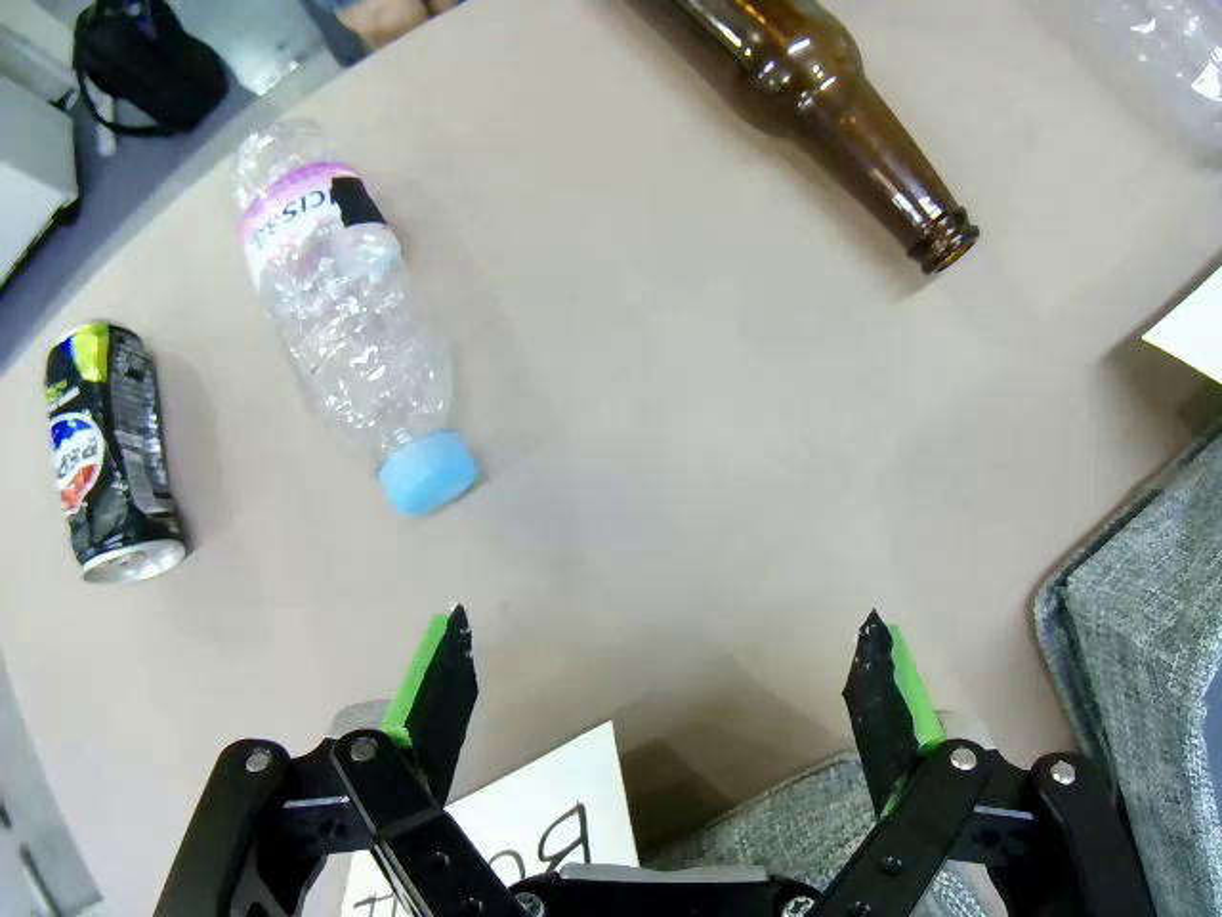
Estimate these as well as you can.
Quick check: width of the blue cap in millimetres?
32 mm
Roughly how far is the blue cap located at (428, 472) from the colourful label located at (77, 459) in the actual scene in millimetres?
Estimated: 171 mm.
